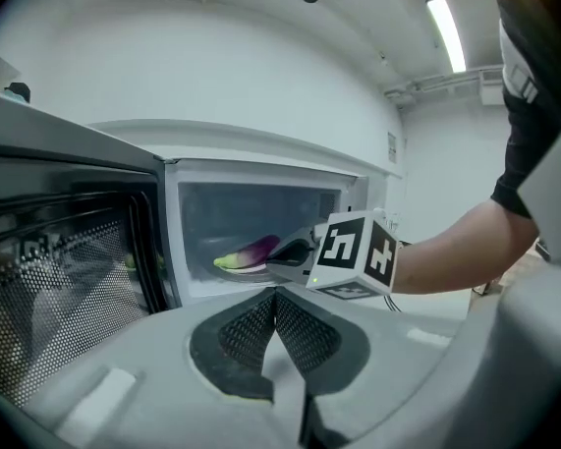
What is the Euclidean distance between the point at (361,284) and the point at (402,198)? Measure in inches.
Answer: That's roughly 145.1 in.
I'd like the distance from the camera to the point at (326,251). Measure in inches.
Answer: Estimated at 6.1 in.
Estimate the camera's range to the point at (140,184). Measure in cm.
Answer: Estimated at 10.4 cm.
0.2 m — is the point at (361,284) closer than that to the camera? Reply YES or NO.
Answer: YES
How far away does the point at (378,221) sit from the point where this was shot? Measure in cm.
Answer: It's roughly 12.6 cm from the lens.
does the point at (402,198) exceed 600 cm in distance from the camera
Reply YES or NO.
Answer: NO
